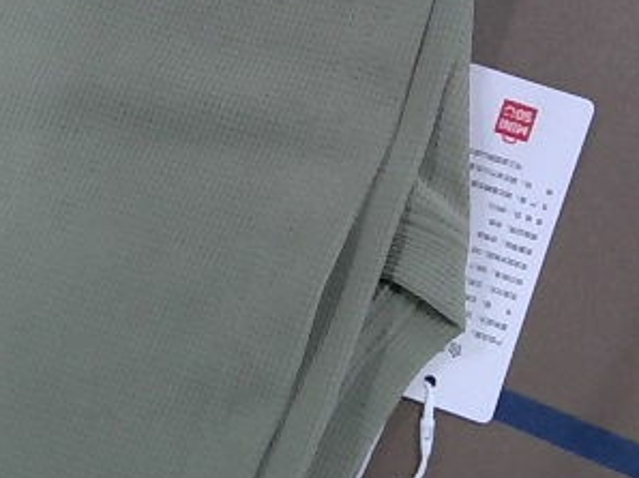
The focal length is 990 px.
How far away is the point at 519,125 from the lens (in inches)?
11.49

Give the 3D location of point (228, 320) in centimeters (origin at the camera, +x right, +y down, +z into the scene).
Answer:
(-2.6, 2.3, 28.8)

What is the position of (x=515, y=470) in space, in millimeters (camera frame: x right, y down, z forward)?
(56, 66, 288)

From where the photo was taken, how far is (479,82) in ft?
0.961

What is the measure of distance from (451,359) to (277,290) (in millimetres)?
54

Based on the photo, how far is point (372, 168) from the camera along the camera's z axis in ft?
0.941

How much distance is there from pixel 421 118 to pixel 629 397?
99 millimetres

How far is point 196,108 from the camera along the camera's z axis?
29.2cm

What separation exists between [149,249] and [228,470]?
68mm

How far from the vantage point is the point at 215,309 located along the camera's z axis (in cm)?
28.9

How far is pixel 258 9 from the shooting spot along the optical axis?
0.292 metres

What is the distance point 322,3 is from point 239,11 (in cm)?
2.5

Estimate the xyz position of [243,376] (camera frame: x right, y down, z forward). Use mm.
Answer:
(-22, 39, 288)

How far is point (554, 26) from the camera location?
29.3cm

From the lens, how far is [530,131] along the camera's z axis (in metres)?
0.292

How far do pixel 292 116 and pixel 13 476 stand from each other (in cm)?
13.1

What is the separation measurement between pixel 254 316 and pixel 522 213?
0.084 metres

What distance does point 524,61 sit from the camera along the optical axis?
29.3 cm
